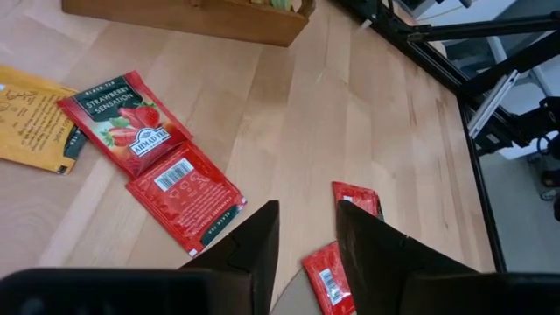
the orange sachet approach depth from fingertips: 8.9 cm
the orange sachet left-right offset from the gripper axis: 17.9 cm left
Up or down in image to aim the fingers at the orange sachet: up
